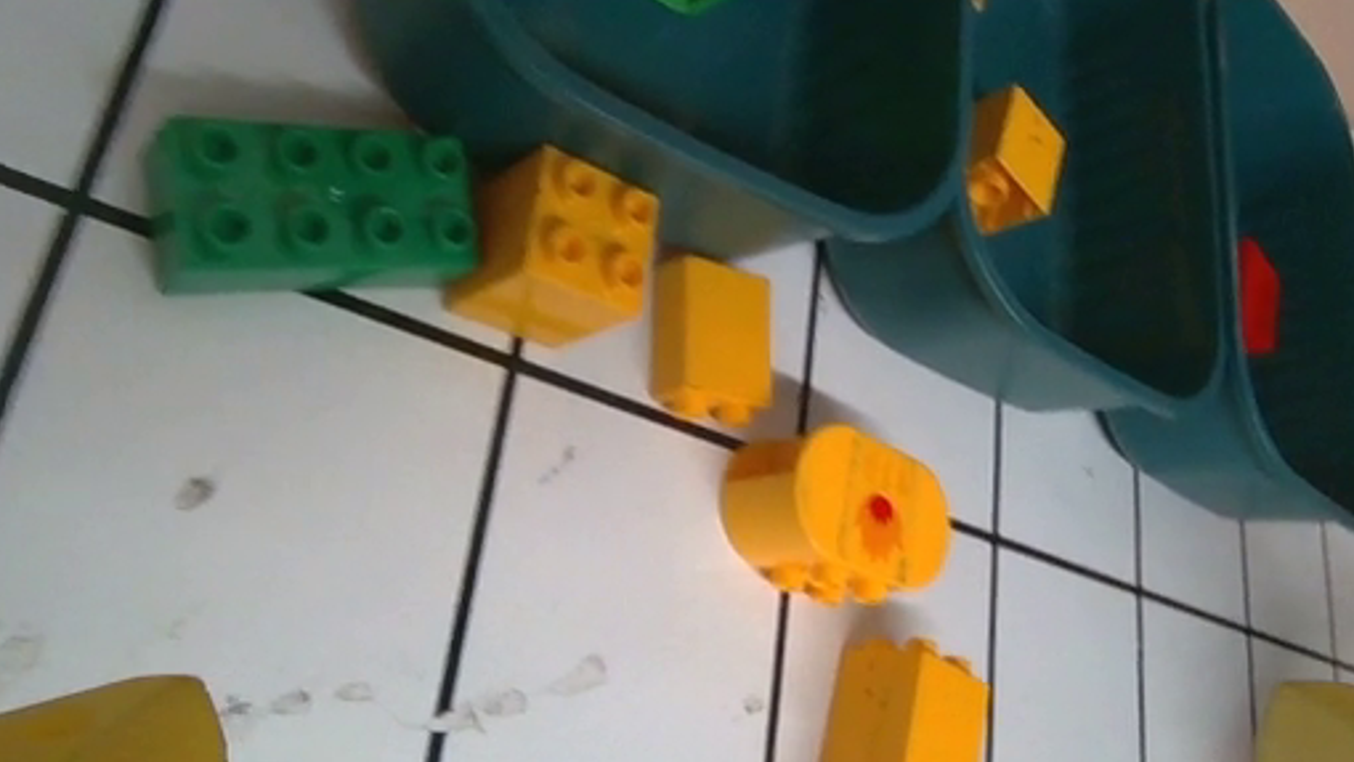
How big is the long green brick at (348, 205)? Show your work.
Actual size ≈ 6.5 cm
Opposite edges: (150, 205), (473, 205)
Apparent size = 473 - 150 = 323 px
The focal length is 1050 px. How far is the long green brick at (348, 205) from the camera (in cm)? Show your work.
Depth = focal length × actual size / apparent size = 1050 × 6.5 / 323 = 21.1 cm
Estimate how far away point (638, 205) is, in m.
0.25
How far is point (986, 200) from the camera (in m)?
0.38
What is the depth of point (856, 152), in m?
0.31
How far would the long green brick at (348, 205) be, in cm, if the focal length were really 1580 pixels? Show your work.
Depth = focal length × actual size / apparent size = 1580 × 6.5 / 323 = 31.8 cm
